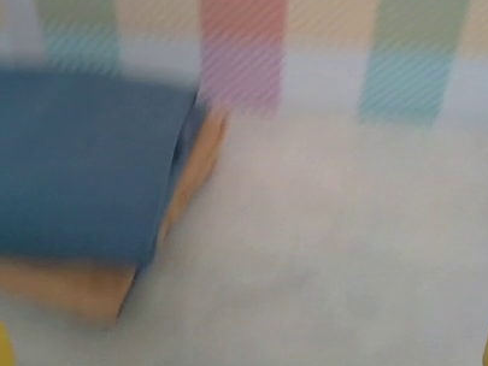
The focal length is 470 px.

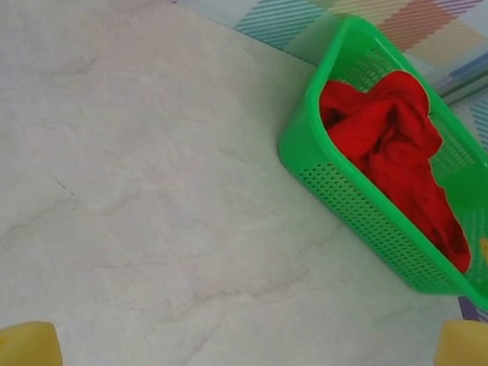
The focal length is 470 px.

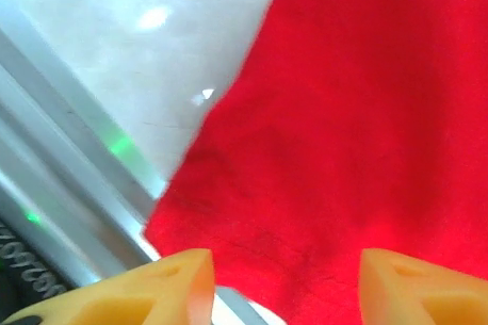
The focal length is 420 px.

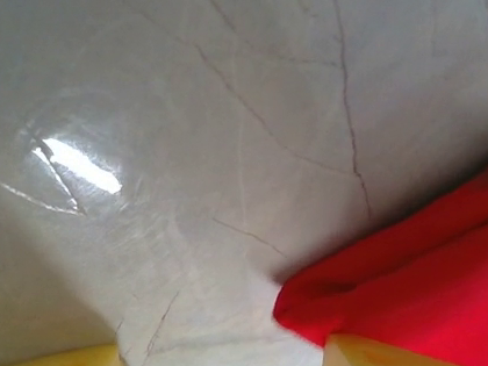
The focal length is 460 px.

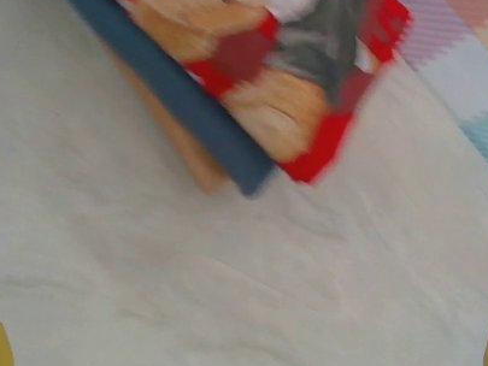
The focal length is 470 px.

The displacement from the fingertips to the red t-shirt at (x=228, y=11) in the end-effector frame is 10 millimeters to the left, 31 millimeters up and 238 millimeters forward.
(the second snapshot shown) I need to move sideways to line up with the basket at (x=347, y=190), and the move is 114 millimeters to the right.
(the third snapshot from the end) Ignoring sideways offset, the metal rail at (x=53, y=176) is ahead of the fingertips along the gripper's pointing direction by 45 millimeters.
